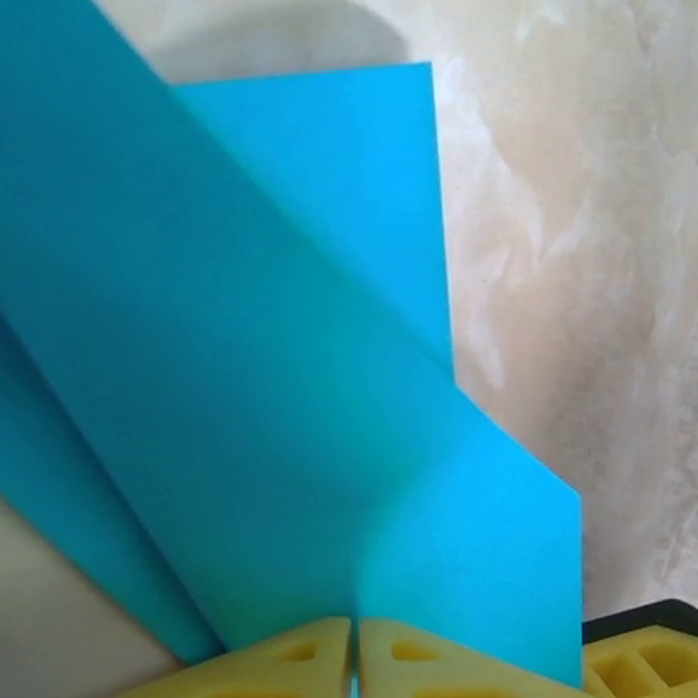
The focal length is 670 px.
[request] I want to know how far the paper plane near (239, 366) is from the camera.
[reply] 68 millimeters
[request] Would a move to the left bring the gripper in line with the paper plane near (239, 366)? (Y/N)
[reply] Y
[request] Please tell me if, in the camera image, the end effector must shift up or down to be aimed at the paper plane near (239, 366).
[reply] up
